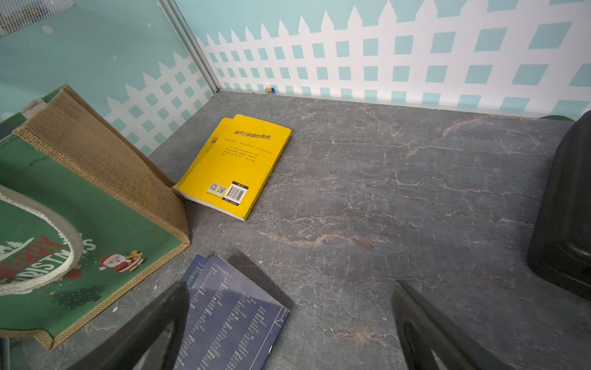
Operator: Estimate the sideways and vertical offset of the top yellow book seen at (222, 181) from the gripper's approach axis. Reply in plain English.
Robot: The alignment correction needed for the top yellow book seen at (222, 181) in the gripper's own frame is 12.9cm left and 8.8cm down.
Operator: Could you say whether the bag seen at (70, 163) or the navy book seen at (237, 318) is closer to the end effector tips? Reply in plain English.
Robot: The jaws are nearer to one of the bag seen at (70, 163) and the navy book seen at (237, 318), namely the navy book.
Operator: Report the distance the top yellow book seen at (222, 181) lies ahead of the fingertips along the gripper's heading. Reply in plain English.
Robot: The forward offset of the top yellow book seen at (222, 181) from the gripper's fingertips along the approach axis is 27.8cm.
